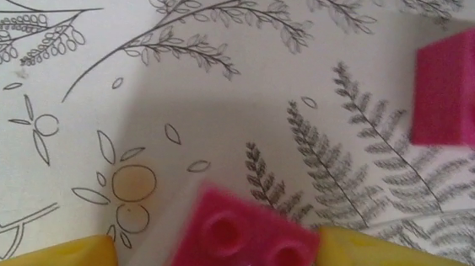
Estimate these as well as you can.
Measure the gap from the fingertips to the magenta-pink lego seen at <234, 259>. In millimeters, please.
15

